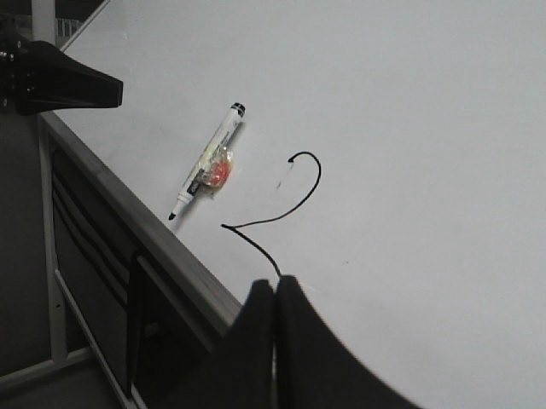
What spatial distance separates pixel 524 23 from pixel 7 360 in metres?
1.304

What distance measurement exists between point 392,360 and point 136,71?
0.524m

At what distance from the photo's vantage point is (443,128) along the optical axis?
0.321 m

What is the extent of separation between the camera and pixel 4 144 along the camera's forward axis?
0.860 metres

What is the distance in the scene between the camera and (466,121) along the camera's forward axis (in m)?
0.314

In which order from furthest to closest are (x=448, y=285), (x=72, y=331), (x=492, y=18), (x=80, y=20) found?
(x=72, y=331) > (x=80, y=20) > (x=492, y=18) > (x=448, y=285)

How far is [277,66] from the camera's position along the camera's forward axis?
0.455 m

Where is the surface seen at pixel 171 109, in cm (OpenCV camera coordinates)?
(-13.1, -10.7, 51.9)

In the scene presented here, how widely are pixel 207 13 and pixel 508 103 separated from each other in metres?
0.430

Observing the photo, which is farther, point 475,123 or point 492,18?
point 492,18

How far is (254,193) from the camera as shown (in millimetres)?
384

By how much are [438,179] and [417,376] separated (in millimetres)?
134

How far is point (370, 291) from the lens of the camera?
0.289 metres

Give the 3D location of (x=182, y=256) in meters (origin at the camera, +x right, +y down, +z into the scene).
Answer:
(-0.087, 0.057, 0.392)

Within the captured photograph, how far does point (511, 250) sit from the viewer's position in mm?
258

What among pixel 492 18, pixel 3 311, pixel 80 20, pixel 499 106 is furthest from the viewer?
pixel 3 311

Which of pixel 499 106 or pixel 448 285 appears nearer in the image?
pixel 448 285

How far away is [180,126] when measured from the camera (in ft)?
1.616

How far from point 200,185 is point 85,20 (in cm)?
60.2

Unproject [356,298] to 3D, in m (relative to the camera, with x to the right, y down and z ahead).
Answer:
(0.056, 0.072, 0.292)

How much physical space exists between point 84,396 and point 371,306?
46.76 inches

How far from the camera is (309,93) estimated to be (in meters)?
0.411

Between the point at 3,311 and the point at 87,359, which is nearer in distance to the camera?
the point at 3,311
